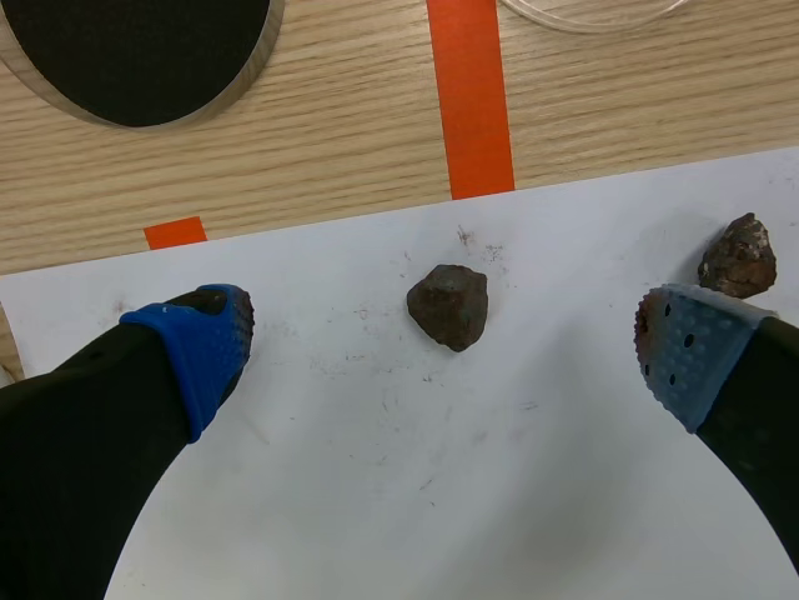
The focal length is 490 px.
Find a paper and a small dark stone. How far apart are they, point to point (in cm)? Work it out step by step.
Paper: at (376, 463), depth ≈ 17.8 cm
Small dark stone: at (739, 265), depth ≈ 13.7 cm
Gap in the image plane ≈ 12.5 cm
Depth gap = 17.8 − 13.7 = 4.1 cm
Straight-line distance = √(gap in the image plane² + depth gap²) = √(12.5² + 4.1²) = 13.2 cm
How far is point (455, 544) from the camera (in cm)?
18.5
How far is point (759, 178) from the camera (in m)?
0.151
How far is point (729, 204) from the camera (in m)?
0.153
